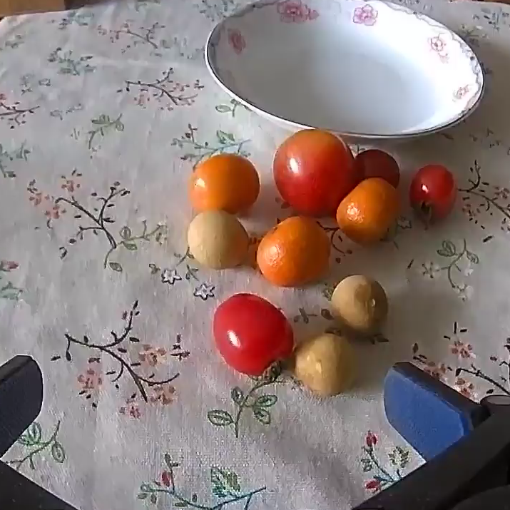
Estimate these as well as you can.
What's the grasp width for the big tomato @ x=313, y=170? Tell me briefly.

I'd say 0.040 m.

Ignore everything else; how wide is the small red tomato @ x=252, y=333? Tell me briefly.

It's about 0.030 m across.

Tell me how far into the scene the tan longan @ x=326, y=363 sits, measured from the camera. Tell me briefly.

About 0.199 m.

Which sits closer to the camera, the white floral bowl @ x=461, y=98 or the small red tomato @ x=252, y=333, in this frame? Tell me briefly.

The small red tomato is closer to the camera.

